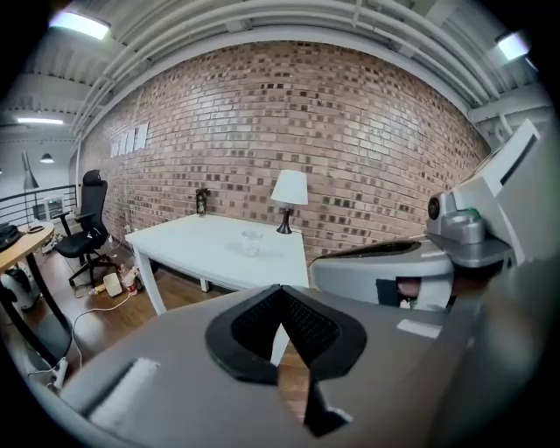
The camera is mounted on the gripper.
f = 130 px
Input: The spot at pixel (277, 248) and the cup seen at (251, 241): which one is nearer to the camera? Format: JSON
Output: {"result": "cup seen at (251, 241)"}
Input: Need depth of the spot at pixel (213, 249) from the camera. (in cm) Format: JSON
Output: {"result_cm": 48.3}
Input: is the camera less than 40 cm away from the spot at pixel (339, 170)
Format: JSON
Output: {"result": false}
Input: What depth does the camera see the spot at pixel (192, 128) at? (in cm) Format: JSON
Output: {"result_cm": 84.6}
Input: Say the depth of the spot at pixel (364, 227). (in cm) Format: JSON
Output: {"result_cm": 87.4}
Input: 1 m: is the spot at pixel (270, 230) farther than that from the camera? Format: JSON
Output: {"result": false}
